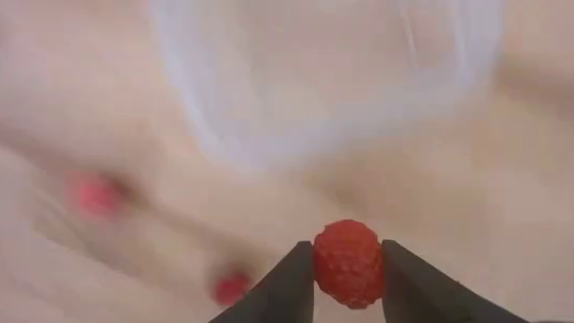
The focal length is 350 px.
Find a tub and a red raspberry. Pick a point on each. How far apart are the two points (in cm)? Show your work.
Tub: at (329, 74), depth: about 19.1 cm
Red raspberry: at (348, 264), depth: about 9.8 cm
Gap across the image: about 8.6 cm
Depth gap = 19.1 - 9.8 = 9.3 cm
Total distance = sqrt(gap across the image^2 + depth gap^2) = sqrt(8.6^2 + 9.3^2) = 12.7 cm
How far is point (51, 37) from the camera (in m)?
0.22
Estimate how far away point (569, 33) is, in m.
0.17
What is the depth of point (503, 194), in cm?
18.0
